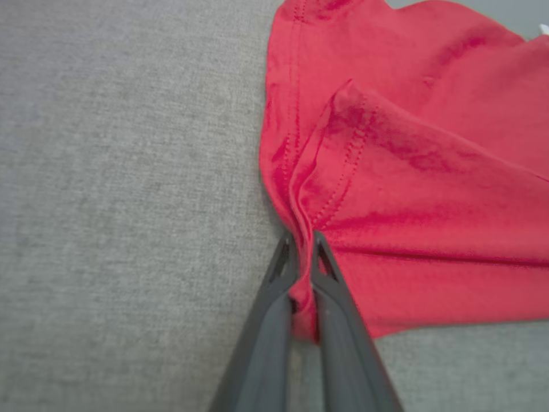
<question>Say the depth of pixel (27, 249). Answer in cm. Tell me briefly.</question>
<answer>Looks like 9.3 centimeters.</answer>
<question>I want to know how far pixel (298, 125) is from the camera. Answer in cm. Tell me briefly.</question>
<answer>Depth: 12.9 centimeters.</answer>
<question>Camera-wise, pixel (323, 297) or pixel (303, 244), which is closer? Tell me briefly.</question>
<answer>Pixel (323, 297), it seems.</answer>
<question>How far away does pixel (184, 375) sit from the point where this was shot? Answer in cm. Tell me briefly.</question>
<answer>Depth: 8.1 centimeters.</answer>
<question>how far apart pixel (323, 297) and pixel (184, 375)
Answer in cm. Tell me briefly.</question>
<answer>Looks like 4.7 centimeters.</answer>
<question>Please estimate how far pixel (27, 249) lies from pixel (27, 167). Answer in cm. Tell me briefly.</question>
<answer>Estimated: 3.1 centimeters.</answer>
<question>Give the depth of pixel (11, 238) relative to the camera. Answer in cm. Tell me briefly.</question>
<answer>That's 9.4 centimeters.</answer>
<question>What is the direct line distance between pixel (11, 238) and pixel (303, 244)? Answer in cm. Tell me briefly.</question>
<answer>About 9.2 centimeters, straight-line.</answer>
